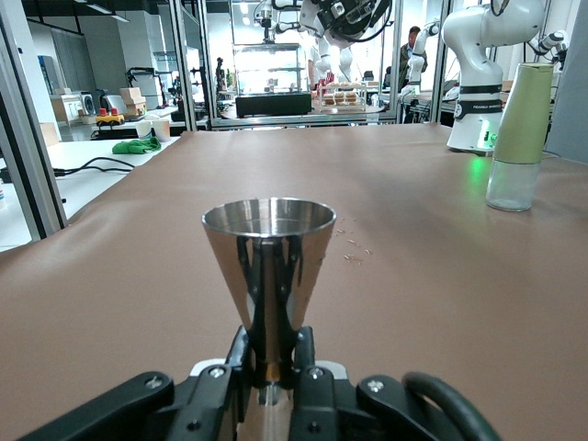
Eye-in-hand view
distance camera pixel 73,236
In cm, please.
55.9 centimetres
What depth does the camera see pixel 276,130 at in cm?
162.4 centimetres
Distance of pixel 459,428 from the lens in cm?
9.1 centimetres
